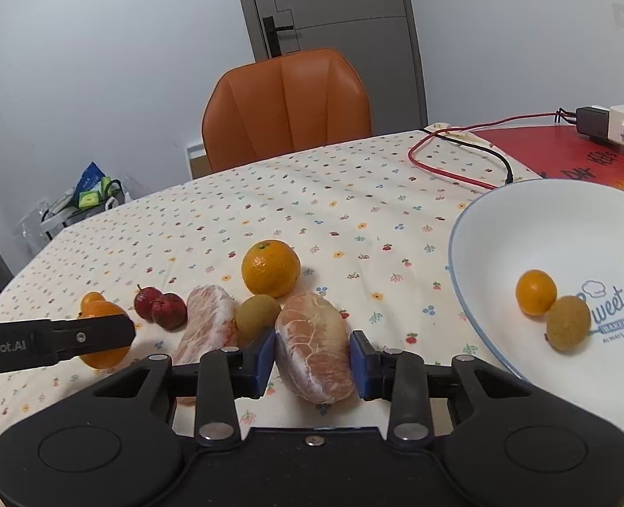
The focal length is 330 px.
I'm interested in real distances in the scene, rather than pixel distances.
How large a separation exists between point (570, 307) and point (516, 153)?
1.028 feet

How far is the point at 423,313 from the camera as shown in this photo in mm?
184

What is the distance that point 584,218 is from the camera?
0.607 feet

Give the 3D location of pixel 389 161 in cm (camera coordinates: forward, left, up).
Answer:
(38.3, -9.3, 11.1)

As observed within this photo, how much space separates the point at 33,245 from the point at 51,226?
20.18 inches

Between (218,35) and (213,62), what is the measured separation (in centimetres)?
16.0

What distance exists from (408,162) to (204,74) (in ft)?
5.41

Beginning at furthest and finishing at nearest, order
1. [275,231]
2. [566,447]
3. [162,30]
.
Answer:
[162,30], [275,231], [566,447]

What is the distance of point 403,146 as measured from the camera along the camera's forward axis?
423mm

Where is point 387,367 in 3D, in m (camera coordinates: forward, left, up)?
(0.095, -0.023, -0.035)

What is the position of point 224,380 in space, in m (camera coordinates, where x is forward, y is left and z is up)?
(0.076, 0.022, -0.032)

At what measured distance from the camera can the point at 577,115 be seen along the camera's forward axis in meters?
0.36

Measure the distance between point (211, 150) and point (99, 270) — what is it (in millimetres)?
648

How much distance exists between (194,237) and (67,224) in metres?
2.11

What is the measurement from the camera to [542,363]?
0.13 meters

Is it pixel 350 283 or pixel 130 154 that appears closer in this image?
pixel 350 283

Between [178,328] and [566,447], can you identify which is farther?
[178,328]

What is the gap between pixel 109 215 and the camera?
479 millimetres

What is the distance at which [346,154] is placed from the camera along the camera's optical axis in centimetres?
44.1

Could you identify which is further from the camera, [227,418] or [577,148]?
[577,148]

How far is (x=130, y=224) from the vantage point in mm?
411

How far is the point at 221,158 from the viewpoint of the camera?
0.90 meters

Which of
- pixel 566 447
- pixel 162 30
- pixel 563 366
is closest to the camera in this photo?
pixel 566 447
